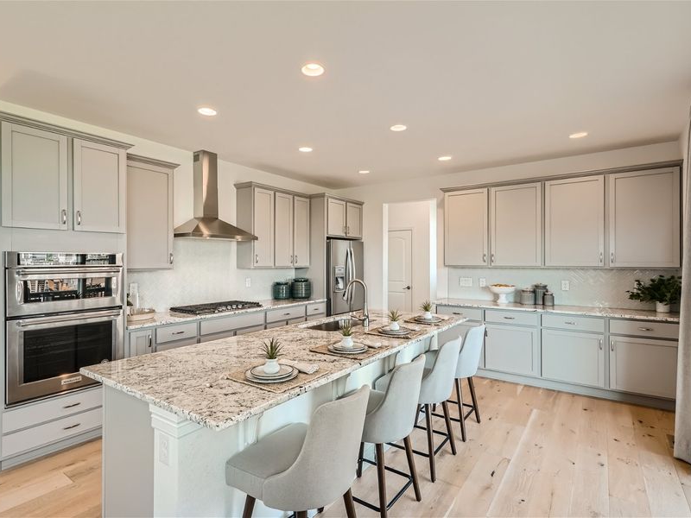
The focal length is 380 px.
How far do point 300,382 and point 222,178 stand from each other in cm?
357

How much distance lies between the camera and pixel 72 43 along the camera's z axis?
2.06m

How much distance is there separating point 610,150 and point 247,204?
418 centimetres

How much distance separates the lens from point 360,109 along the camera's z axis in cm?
303

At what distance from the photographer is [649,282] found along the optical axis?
4.16 meters

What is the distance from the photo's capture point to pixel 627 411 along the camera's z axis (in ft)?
12.0

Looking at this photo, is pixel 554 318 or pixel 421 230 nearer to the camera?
pixel 554 318

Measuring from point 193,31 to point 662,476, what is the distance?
3.93m

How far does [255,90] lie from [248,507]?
2.49 meters

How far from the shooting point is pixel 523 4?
1813 mm

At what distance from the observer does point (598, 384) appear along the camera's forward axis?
3938 millimetres

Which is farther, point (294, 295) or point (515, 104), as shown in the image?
point (294, 295)

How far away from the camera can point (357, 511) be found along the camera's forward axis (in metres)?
2.15

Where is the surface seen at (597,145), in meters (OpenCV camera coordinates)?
(2.66, -1.20, 4.11)

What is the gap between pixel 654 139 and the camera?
3.94 m

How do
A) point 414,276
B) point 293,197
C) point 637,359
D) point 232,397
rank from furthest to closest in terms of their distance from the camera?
point 414,276 > point 293,197 > point 637,359 > point 232,397

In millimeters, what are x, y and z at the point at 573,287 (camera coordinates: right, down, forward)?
(2689, 342, 4569)

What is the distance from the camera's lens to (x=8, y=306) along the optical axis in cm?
248

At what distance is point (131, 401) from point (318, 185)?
4825 mm

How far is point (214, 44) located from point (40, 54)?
1065 millimetres

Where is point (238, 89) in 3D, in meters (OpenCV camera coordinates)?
(-0.76, -1.20, 2.66)

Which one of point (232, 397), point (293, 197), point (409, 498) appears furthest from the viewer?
point (293, 197)
